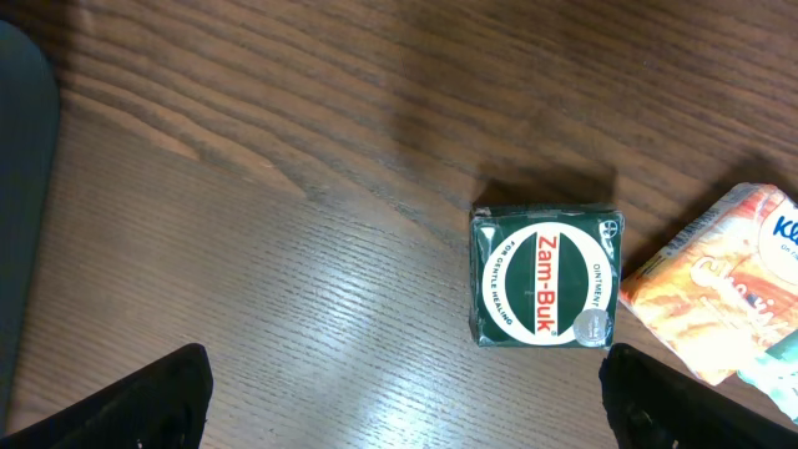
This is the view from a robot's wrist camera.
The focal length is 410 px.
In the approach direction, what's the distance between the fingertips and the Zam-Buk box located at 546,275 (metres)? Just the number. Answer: 0.076
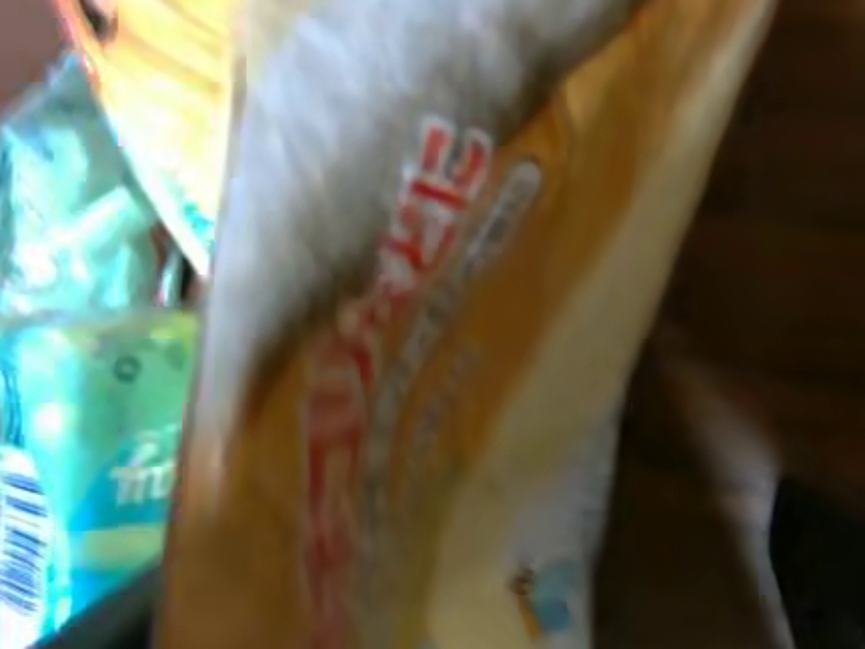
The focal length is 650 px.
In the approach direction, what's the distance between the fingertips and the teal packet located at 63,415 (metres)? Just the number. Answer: 0.022
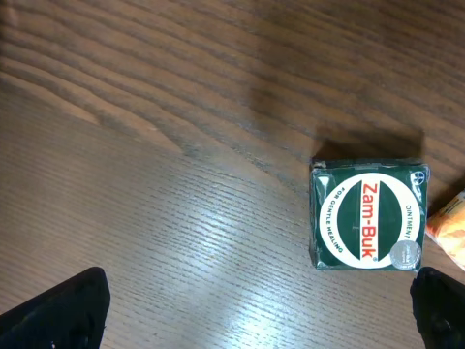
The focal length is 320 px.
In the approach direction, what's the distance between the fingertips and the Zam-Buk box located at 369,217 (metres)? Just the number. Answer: 0.075
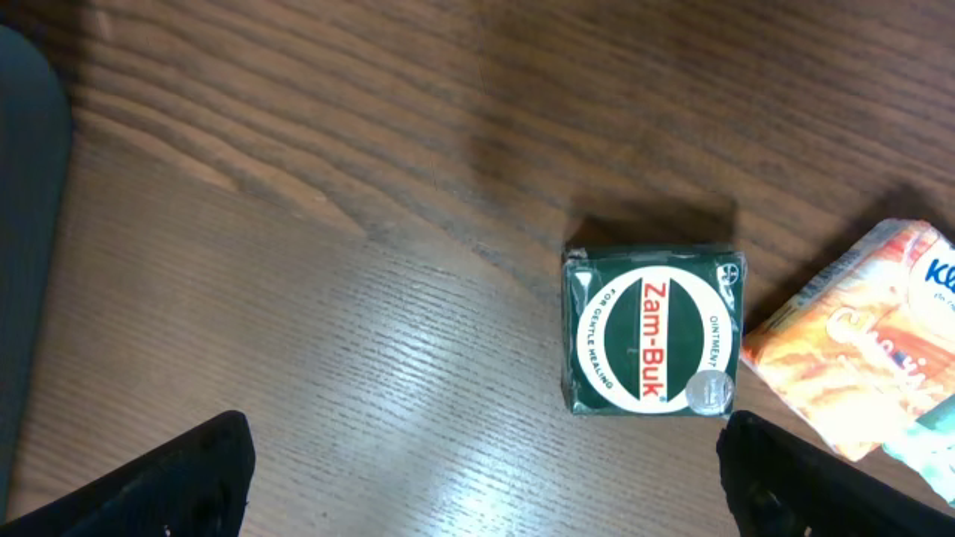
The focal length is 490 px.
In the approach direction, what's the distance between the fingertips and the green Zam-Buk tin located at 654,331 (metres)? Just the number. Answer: 0.076
